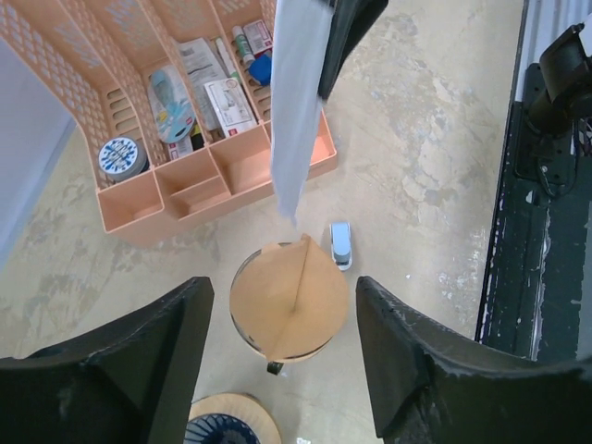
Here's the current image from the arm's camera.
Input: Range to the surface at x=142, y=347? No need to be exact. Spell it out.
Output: eight centimetres
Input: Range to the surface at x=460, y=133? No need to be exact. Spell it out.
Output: fifty-five centimetres
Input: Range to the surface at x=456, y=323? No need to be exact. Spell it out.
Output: forty-seven centimetres
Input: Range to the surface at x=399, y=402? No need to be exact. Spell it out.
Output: nine centimetres
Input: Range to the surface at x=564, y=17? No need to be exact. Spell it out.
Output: fifty-nine centimetres
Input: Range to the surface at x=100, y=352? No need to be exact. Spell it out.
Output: seven centimetres
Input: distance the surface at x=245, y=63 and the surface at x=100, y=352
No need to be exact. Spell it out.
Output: sixty-one centimetres
